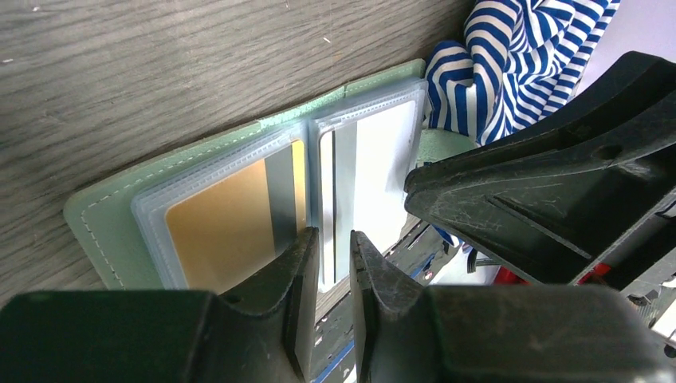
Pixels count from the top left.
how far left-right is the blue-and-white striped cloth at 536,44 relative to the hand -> Right by 125 mm.
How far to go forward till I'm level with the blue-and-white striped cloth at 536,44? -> 124 mm.
